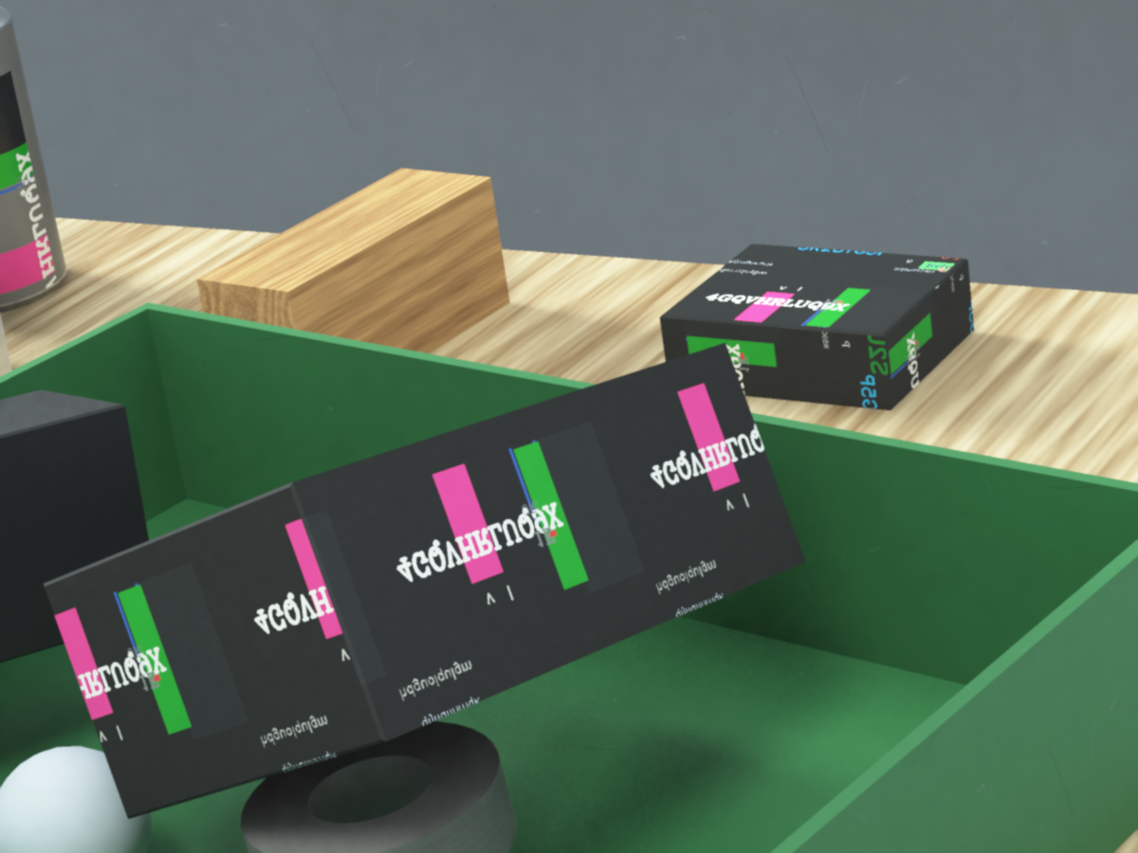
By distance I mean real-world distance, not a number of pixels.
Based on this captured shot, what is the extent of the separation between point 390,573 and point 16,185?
1.949 ft

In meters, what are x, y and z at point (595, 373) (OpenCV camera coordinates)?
(0.010, -0.020, 1.096)

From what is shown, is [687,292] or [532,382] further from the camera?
[687,292]

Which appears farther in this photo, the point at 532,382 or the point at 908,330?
the point at 908,330

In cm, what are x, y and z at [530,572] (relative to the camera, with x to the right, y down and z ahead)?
(-0.9, 3.6, 71.7)

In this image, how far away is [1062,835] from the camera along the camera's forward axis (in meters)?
0.731

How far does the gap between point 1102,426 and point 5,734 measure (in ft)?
1.235

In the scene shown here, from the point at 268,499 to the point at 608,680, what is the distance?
0.706 feet

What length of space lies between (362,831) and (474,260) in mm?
468

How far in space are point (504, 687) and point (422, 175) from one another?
49.7 centimetres

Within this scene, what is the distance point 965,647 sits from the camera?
0.832 m

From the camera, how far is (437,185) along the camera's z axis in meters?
1.155

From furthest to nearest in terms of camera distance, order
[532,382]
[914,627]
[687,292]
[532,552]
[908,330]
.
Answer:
[687,292] > [908,330] > [532,382] > [914,627] > [532,552]

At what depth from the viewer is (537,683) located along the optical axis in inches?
34.36

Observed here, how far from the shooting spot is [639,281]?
117.9 cm

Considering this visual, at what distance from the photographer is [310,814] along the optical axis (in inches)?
28.74

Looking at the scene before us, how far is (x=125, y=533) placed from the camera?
2.813 feet

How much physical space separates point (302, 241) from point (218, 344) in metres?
0.136

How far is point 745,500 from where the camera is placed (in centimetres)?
78.1

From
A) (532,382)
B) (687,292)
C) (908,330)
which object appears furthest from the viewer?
(687,292)

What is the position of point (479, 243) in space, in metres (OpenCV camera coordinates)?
(-0.035, -0.072, 1.155)

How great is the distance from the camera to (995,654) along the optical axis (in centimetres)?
82.6
